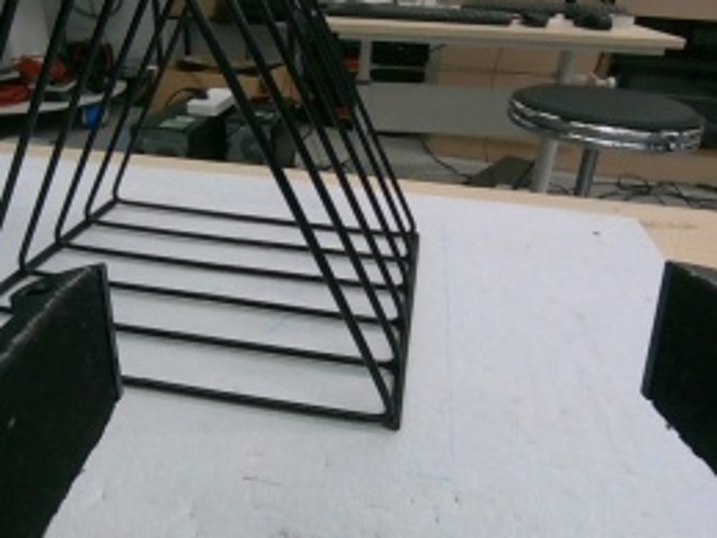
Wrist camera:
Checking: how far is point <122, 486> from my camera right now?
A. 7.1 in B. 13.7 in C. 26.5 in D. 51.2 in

A.

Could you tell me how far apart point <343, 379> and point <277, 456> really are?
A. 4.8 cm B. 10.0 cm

A.

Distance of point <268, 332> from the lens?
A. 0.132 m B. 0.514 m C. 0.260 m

C.

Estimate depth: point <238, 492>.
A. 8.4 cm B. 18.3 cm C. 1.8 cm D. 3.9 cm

B.

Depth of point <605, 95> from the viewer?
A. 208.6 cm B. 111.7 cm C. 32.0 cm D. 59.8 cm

B.

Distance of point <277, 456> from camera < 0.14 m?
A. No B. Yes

A.

